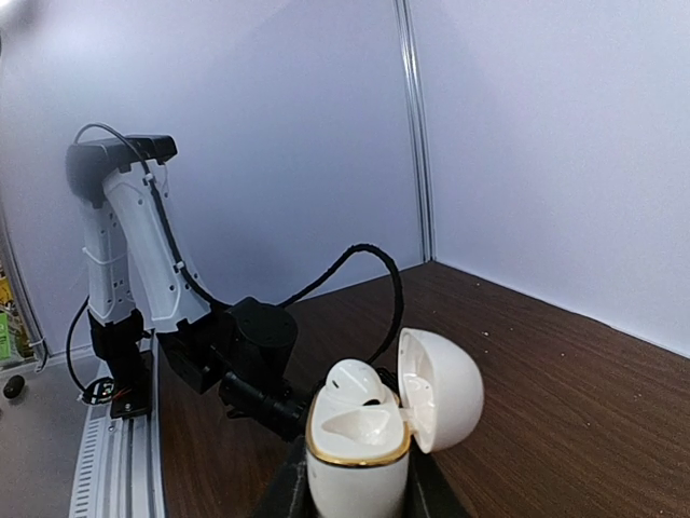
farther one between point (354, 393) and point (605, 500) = point (605, 500)
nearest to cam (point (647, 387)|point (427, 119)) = point (647, 387)
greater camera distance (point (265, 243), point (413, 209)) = point (413, 209)
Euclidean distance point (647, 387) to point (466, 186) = 59.4 cm
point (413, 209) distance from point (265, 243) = 41.2 cm
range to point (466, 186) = 82.6 cm
